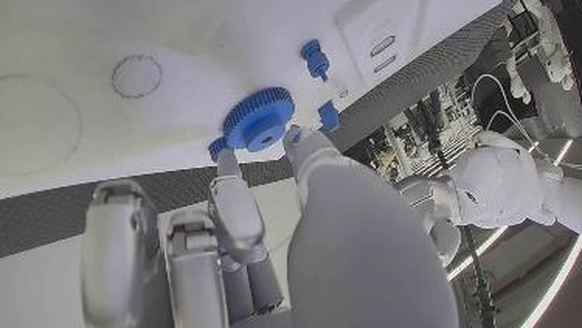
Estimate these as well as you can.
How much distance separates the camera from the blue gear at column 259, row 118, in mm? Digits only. 158
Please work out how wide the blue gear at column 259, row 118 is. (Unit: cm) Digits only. 5.7
